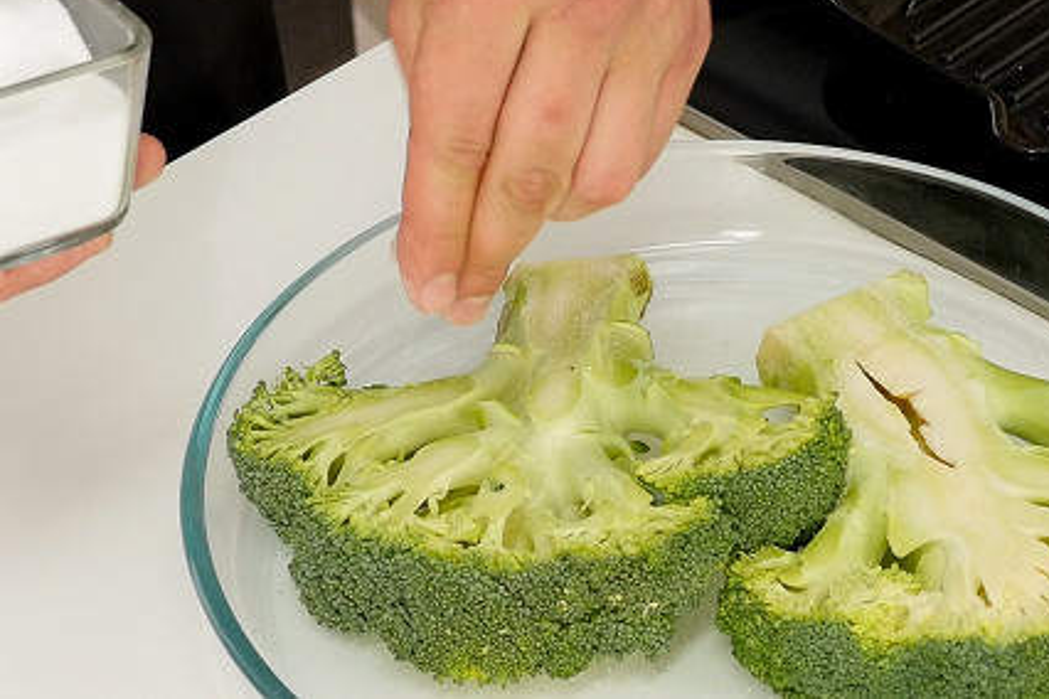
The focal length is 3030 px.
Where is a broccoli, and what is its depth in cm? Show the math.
Location: (533, 486)
Edges: (267, 515), (848, 446)
Size in the image = √((848 − 267)² + (515 − 446)²) = 585 px
Physical size ≈ 14.5 cm
Depth = focal length × physical size / size in the image = 3030 × 14.5 / 585 = 75.1 cm
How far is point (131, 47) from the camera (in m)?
0.711
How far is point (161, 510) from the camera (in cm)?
81.3
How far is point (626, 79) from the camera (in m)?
0.737
